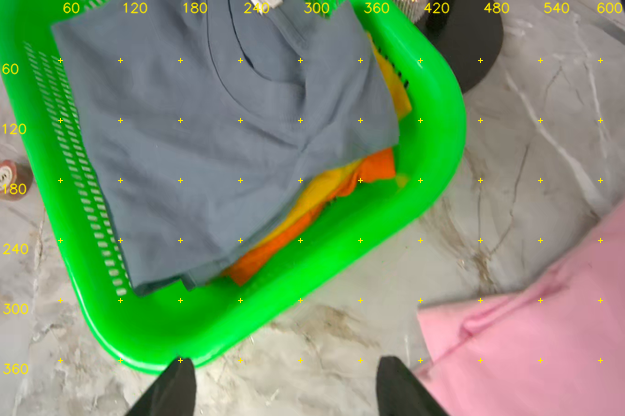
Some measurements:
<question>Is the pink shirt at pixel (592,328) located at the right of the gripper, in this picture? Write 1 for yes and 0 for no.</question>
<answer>1</answer>
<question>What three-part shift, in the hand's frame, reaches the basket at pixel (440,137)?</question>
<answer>Right: 8.6 centimetres, up: 3.7 centimetres, forward: 11.0 centimetres.</answer>
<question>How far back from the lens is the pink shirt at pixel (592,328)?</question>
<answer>About 21.2 centimetres.</answer>
